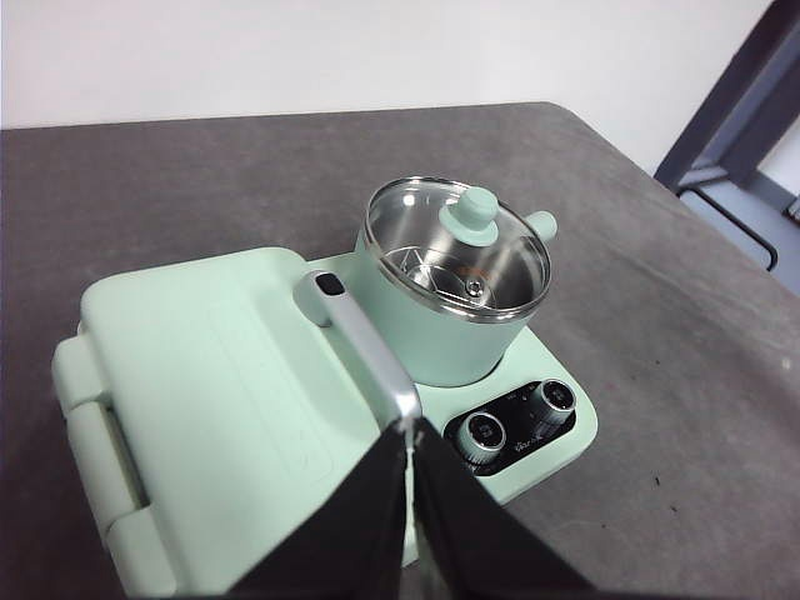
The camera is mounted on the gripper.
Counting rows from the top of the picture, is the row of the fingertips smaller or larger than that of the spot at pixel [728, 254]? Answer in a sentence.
The row number is larger for the fingertips.
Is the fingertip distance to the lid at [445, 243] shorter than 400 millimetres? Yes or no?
yes
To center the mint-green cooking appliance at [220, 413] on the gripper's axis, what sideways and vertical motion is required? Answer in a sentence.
You'd move 117 millimetres left and 116 millimetres down.
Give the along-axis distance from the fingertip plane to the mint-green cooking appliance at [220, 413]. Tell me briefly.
About 198 millimetres.
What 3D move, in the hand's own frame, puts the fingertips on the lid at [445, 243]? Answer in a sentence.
Go 27 millimetres right, 42 millimetres down and 328 millimetres forward.
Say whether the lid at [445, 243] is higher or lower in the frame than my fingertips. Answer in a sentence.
In the frame, the lid at [445, 243] appears higher than the fingertips.
